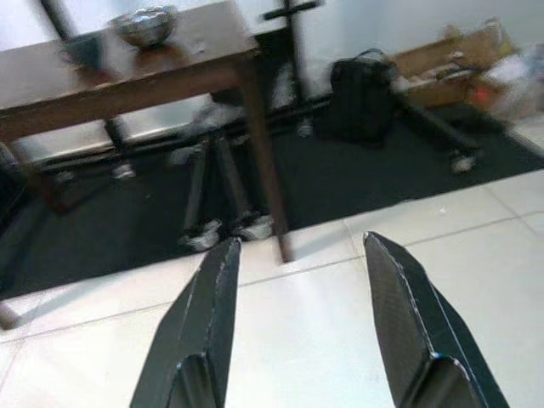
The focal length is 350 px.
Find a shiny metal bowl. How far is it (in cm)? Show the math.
Position in the image: (146, 27)
Edge pixels: (117, 34), (176, 21)
Size in pixels = sqrt((176 - 117)**2 + (34 - 21)**2) = 60 px
Real size ~ 14.2 cm
Depth = focal length * real size / size in pixels = 350 * 14.2 / 60 = 82.8 cm
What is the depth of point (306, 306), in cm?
94.2
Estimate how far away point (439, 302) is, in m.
0.08
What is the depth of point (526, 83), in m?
1.34
